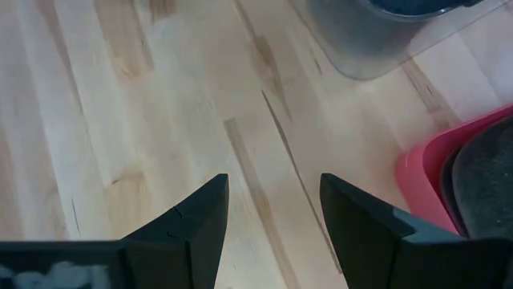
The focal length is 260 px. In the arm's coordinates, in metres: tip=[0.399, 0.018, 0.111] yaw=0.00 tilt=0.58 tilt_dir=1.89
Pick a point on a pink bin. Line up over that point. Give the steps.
Pink bin: at (417, 181)
Going straight down, the gripper lands at: (295, 192)
Gap right in the image ≈ 0.080 m
Gap up in the image ≈ 0.007 m
Image right, in the arm's axes = (cos(yaw), sin(yaw)) = (cos(0.00), sin(0.00)) = (1.000, 0.000)
Image up, in the arm's axes = (-sin(yaw), cos(yaw)) = (0.000, 1.000)
Move = gap right * image right + gap up * image up = 0.080 * (1.000, 0.000) + 0.007 * (0.000, 1.000) = (0.080, 0.007) m
Goal = tip + move = (0.399, 0.018) + (0.080, 0.007) = (0.479, 0.025) m
Distance to move = sqrt(0.080^2 + 0.007^2) = 0.080 m
Lined up before the move (within 0.02 m)? 0.080 >= 0.02, so no
